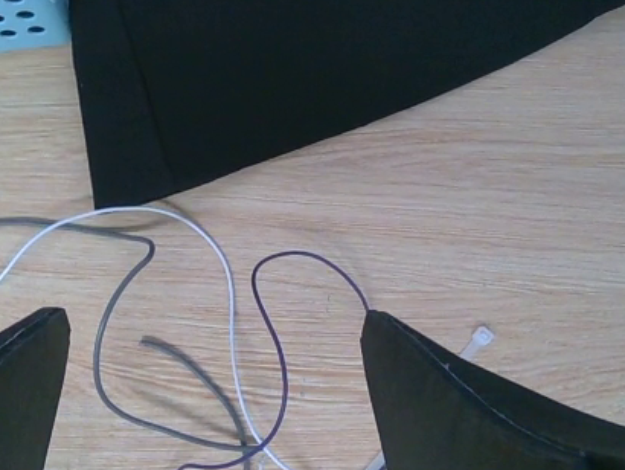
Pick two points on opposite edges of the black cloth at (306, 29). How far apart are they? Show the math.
True size ~ 27.9 cm
Opposite edges: (73, 44), (610, 10)
Size in pixels = sqrt((610 - 73)**2 + (44 - 10)**2) = 538 px
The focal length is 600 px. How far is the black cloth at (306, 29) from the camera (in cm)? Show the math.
Distance = focal length * true size / size in pixels = 600 * 27.9 / 538 = 31.1 cm
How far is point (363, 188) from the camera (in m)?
0.308
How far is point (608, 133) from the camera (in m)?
0.308
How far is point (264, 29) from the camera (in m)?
0.301
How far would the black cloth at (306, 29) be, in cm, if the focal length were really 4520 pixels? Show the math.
Distance = focal length * true size / size in pixels = 4520 * 27.9 / 538 = 234.4 cm
